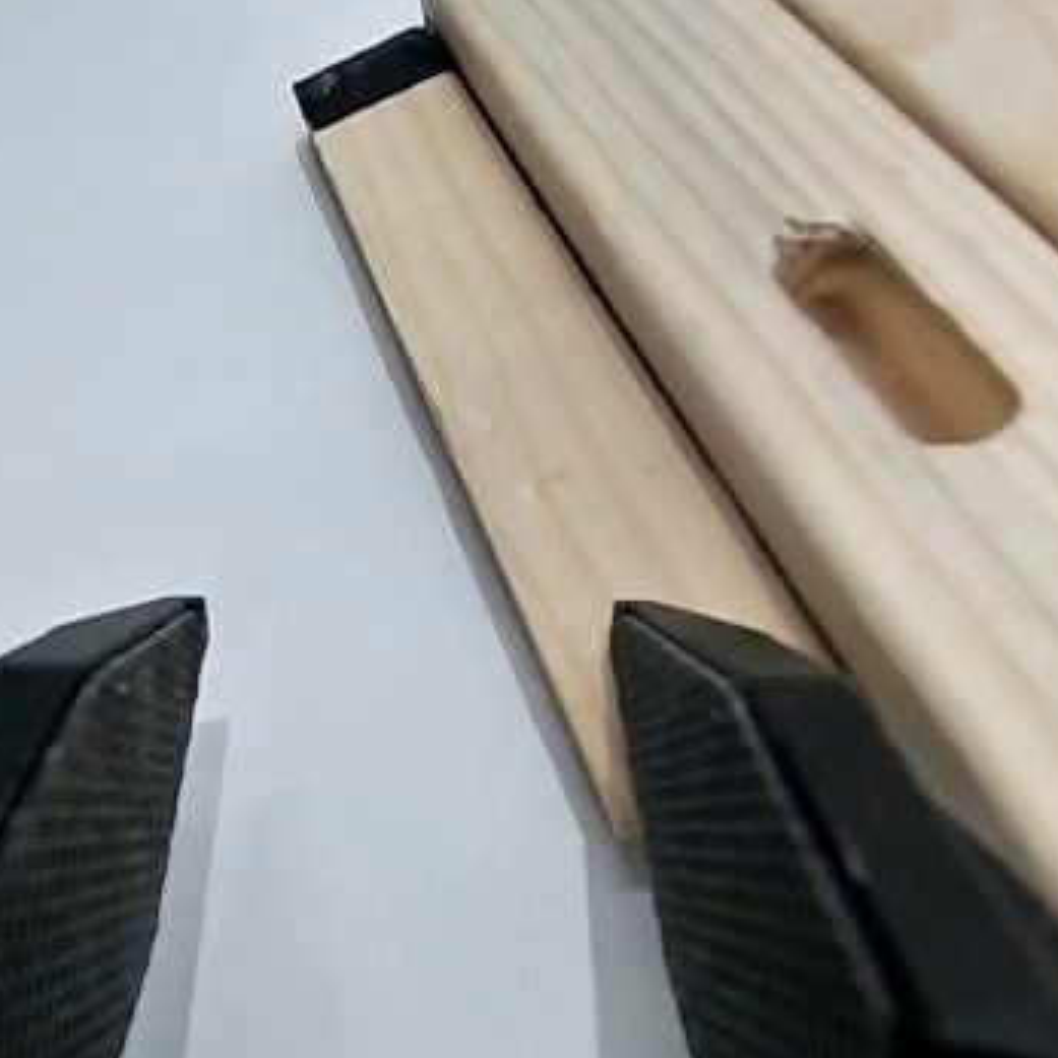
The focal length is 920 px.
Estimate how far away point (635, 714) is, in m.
0.091
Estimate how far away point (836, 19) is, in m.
0.133
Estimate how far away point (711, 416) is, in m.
0.111
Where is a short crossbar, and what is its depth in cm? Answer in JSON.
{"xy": [541, 422], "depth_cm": 12.6}
